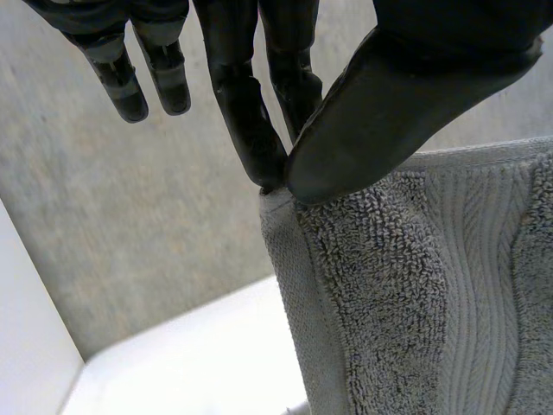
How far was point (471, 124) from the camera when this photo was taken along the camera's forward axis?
0.902 metres

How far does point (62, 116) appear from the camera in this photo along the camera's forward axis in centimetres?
64.3

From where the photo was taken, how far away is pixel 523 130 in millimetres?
953

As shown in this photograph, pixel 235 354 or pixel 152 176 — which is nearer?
pixel 235 354

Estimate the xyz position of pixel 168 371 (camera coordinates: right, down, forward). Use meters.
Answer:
(-0.171, 0.254, 0.532)

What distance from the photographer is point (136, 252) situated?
706 mm

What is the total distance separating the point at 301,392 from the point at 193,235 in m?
0.433

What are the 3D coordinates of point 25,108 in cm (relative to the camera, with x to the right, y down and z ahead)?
(-46.8, -19.0, 62.5)

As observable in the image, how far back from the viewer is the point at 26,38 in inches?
24.13

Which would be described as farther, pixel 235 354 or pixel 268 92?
pixel 268 92

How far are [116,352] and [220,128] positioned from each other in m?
0.503

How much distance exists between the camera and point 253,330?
567mm

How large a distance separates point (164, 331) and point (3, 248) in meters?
0.318

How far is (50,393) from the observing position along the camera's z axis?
528 millimetres

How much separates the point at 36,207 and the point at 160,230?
23.2 centimetres

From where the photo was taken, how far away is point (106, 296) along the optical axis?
0.699 m
